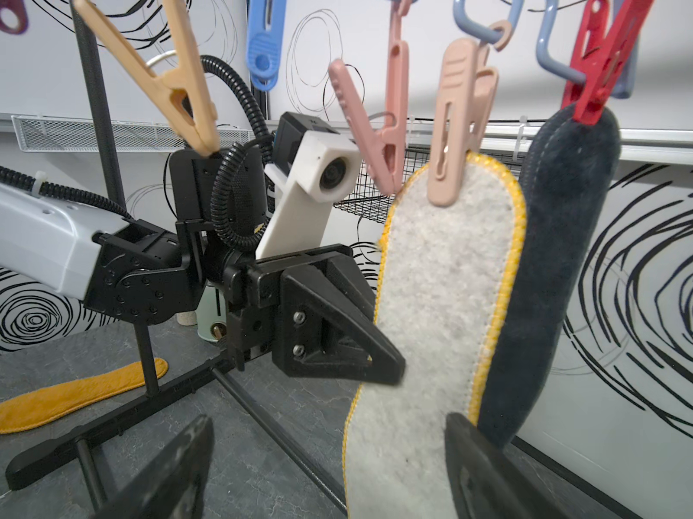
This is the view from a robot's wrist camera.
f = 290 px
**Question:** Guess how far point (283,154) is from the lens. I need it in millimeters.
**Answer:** 170 millimeters or so.

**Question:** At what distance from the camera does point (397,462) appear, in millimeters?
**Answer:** 154 millimeters or so.

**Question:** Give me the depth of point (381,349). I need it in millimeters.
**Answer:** Close to 147 millimeters.

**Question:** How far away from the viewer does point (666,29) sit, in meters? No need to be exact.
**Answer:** Close to 0.30 meters.

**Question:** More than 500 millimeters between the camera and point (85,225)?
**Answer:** no

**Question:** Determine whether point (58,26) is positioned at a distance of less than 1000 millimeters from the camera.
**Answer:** yes

